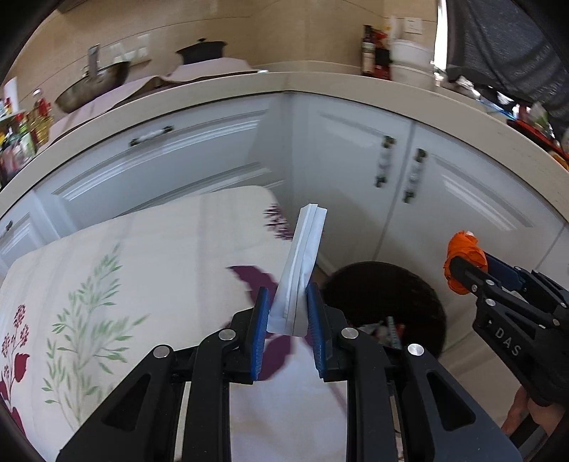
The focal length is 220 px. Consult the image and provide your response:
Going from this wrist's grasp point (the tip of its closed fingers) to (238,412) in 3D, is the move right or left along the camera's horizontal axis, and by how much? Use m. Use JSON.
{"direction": "left", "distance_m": 0.035}

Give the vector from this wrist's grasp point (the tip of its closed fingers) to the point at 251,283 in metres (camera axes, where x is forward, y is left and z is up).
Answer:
(0.076, 0.035, -0.009)

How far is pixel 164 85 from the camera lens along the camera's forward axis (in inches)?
15.77

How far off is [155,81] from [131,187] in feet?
0.967

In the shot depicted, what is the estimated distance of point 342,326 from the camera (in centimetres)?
8.2

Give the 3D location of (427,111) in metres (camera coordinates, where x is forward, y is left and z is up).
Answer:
(0.261, -0.232, 0.211)

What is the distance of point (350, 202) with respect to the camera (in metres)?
0.572

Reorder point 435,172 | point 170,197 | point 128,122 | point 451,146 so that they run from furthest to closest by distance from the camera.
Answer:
point 170,197
point 128,122
point 435,172
point 451,146

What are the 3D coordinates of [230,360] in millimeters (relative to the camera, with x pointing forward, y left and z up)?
(66, 20, -42)

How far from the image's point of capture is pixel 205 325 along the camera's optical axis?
17.3 centimetres

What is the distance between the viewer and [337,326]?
0.082 meters

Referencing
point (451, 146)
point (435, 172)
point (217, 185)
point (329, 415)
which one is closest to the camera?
point (329, 415)

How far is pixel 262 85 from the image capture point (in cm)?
48.7

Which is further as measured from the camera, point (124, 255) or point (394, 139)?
point (394, 139)

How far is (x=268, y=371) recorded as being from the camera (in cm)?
14.4

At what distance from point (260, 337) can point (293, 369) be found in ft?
0.297

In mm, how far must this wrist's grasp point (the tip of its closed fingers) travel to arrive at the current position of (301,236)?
42

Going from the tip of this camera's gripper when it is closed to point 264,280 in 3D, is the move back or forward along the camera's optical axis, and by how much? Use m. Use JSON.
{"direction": "forward", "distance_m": 0.078}

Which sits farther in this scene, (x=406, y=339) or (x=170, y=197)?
(x=170, y=197)

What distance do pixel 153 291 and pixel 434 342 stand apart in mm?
469

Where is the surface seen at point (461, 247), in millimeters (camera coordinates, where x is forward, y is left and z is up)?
(139, -145, -8)

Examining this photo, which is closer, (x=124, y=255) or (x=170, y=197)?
(x=124, y=255)

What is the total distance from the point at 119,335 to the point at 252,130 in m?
0.597

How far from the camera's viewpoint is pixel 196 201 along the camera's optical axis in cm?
31.8

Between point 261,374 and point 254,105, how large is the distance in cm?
62.1

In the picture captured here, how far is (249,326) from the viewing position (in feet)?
0.268

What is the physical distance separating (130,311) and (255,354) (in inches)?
7.48
